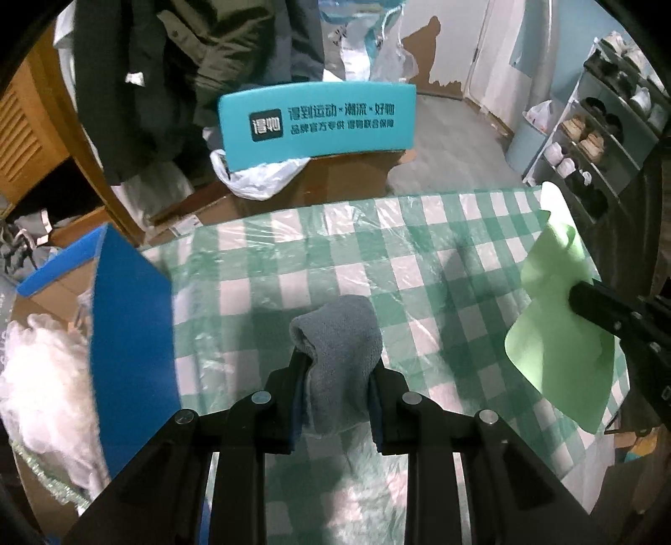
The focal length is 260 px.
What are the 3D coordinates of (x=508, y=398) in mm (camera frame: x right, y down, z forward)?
(186, 124, 207)

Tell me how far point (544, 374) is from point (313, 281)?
8.31 inches

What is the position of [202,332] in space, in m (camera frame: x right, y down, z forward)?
(-0.117, 0.045, 0.206)

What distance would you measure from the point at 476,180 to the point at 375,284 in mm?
927

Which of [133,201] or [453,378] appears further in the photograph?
[133,201]

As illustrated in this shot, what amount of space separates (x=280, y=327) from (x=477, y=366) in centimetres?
20.1

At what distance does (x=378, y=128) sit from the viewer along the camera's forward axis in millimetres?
394

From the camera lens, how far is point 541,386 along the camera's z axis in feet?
0.364

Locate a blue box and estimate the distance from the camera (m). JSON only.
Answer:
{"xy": [129, 335], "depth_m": 0.142}

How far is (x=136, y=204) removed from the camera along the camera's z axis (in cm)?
50.3

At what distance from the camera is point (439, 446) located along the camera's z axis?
55 mm

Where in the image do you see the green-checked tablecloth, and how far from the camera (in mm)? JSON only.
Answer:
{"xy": [419, 260], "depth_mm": 269}

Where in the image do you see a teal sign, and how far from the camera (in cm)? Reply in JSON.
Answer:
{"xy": [318, 122], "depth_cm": 36.1}

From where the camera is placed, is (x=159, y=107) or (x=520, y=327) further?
(x=159, y=107)

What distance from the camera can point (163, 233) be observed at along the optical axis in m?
0.534

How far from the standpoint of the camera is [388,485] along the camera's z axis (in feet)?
0.555

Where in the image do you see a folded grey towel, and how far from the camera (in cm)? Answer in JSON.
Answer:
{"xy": [342, 340], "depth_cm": 9.8}

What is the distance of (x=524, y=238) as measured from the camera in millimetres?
292

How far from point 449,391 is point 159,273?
12.07 inches

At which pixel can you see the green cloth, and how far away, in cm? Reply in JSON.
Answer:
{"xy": [553, 302], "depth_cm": 10.9}

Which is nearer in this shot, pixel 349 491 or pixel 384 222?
pixel 349 491

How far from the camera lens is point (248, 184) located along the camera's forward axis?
0.394 meters
